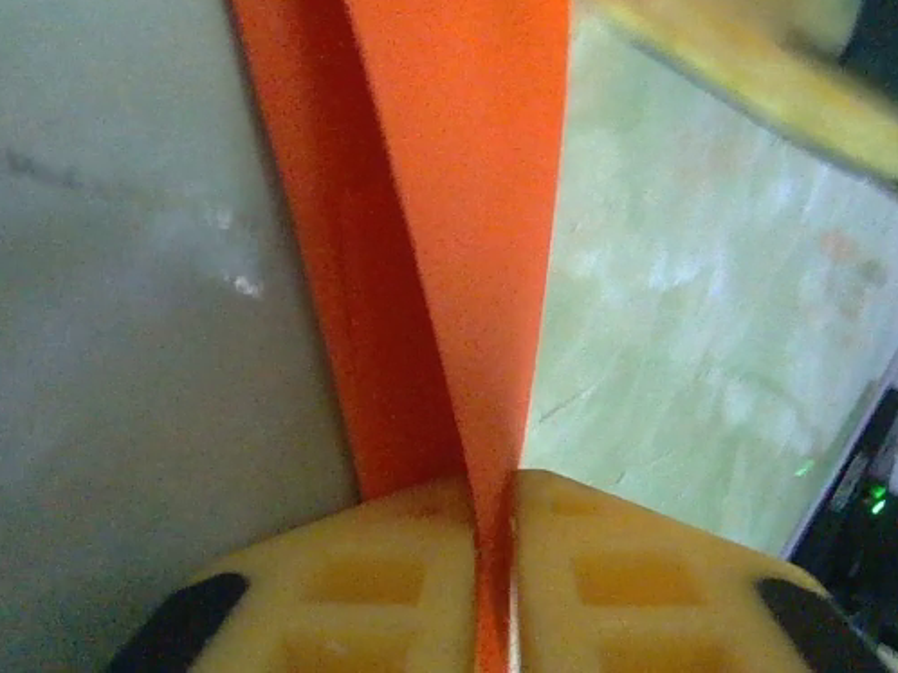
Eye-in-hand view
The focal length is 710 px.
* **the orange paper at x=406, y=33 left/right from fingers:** Left: 9 mm
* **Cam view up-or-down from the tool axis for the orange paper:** Up
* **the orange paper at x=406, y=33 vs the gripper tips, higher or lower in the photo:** Higher
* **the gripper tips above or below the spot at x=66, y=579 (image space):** Above
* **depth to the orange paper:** 66 mm
